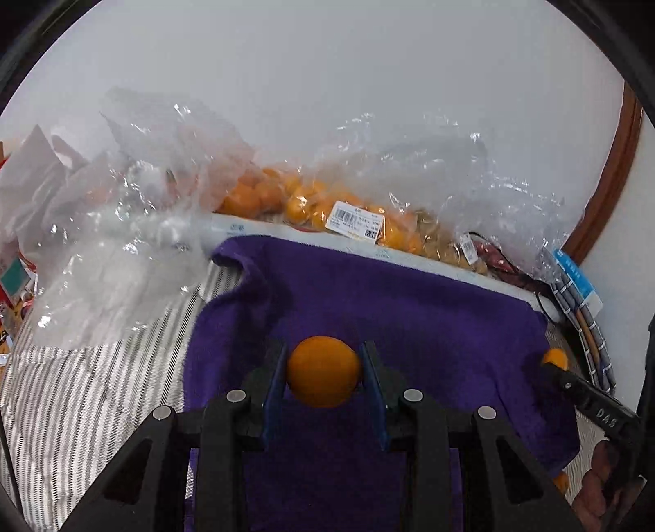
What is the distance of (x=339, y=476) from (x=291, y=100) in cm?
37.0

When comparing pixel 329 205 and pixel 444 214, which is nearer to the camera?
pixel 329 205

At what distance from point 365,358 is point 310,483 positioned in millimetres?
84

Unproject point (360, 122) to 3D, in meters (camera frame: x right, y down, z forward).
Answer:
(0.047, -0.208, 0.274)

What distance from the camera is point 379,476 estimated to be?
11.7 cm

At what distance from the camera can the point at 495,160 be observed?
0.307 metres

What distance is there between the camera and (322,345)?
11.1cm

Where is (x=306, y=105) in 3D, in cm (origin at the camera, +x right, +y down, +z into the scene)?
(-2.2, -22.4, 25.8)

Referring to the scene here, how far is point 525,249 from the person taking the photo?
29.4cm

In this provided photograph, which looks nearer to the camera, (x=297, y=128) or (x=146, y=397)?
(x=146, y=397)

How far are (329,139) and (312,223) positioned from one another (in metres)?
0.123

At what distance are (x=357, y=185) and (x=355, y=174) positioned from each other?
0.053ft

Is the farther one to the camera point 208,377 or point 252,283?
point 252,283

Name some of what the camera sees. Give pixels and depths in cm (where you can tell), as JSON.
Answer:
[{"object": "striped bed", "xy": [82, 388]}, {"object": "purple towel", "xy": [430, 319], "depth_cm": 22.2}, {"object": "round orange", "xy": [323, 372], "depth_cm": 10.1}]

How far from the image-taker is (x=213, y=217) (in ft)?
0.641

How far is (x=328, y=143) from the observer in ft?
0.938

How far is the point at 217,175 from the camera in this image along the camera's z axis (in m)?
0.188

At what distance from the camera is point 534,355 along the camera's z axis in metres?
0.210
